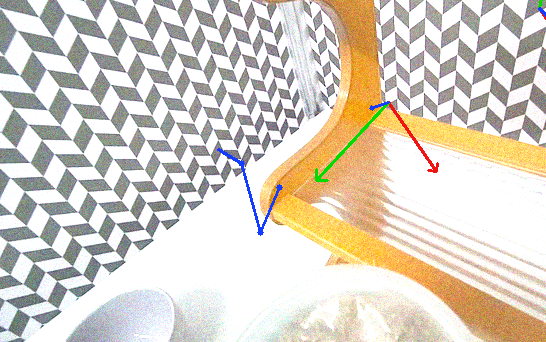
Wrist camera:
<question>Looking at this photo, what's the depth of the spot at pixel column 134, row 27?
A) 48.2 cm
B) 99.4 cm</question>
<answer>A)</answer>
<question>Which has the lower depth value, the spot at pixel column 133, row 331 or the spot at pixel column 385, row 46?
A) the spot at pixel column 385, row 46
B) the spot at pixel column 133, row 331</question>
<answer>B)</answer>
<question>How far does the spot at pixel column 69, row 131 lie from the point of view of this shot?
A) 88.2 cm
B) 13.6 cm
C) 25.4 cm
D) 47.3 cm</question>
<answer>D)</answer>
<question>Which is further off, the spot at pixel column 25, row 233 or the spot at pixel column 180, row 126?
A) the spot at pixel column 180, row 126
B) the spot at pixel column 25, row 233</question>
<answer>A)</answer>
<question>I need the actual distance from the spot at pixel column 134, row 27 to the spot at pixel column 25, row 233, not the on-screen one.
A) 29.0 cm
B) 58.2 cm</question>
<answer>A)</answer>
